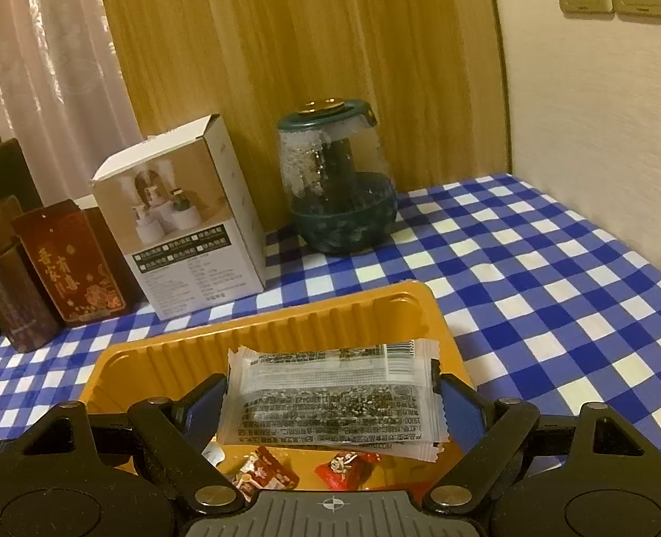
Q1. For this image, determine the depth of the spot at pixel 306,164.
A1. Roughly 40.4 cm.

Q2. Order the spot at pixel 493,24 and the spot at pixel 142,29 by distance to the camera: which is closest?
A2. Looks like the spot at pixel 142,29.

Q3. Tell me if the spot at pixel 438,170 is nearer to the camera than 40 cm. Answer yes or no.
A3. No

